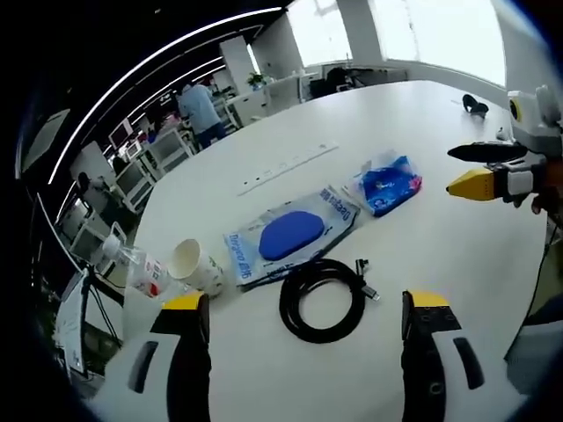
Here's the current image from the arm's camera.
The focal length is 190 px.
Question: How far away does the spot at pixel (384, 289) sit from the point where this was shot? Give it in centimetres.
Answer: 20.7 cm

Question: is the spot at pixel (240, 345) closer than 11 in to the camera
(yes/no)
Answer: yes

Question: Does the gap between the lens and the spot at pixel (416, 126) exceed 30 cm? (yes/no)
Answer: yes

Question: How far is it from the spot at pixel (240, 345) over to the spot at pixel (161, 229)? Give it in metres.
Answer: 0.443 m

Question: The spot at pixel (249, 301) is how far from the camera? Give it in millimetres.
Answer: 245 mm

